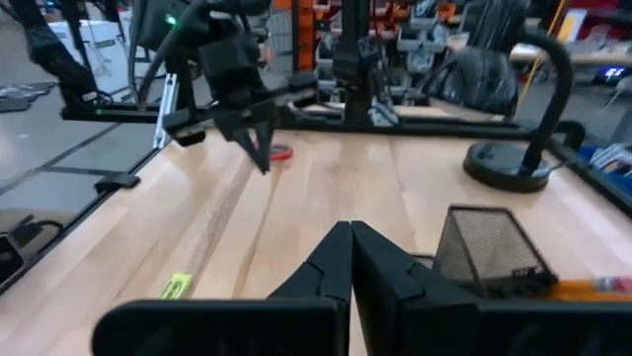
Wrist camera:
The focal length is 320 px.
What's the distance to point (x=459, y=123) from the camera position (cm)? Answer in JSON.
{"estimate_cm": 67.3}
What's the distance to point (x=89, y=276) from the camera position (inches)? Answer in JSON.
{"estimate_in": 13.1}
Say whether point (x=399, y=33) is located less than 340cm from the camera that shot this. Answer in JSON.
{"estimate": true}
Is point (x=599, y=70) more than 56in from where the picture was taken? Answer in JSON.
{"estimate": true}
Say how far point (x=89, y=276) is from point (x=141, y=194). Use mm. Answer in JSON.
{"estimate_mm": 151}
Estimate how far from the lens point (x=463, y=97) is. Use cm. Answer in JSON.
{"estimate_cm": 42.1}
